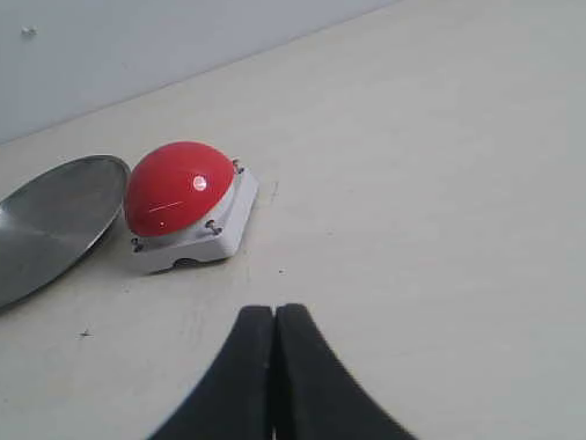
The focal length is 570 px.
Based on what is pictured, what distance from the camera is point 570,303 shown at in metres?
0.295

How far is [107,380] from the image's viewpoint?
38.3 cm

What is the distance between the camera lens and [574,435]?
0.251m

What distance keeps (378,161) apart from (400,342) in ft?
0.542

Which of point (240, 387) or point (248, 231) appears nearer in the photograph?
point (240, 387)

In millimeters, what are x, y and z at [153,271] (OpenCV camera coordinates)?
(-109, 40, 444)

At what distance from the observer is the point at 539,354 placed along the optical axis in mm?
282

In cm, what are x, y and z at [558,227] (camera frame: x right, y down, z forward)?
(14.9, 0.4, 33.1)

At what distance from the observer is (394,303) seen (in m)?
0.335

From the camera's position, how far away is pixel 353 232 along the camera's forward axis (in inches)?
15.42

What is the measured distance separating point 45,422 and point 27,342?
0.091 m

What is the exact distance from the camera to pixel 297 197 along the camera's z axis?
444 mm

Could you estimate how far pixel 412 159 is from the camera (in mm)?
423

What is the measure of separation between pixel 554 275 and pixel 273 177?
0.234 m

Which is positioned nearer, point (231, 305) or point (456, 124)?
point (231, 305)

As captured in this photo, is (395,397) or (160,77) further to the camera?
(160,77)

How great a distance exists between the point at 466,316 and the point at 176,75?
0.523 metres

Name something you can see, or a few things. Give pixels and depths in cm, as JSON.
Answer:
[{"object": "button", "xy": [181, 190], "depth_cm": 40.3}]
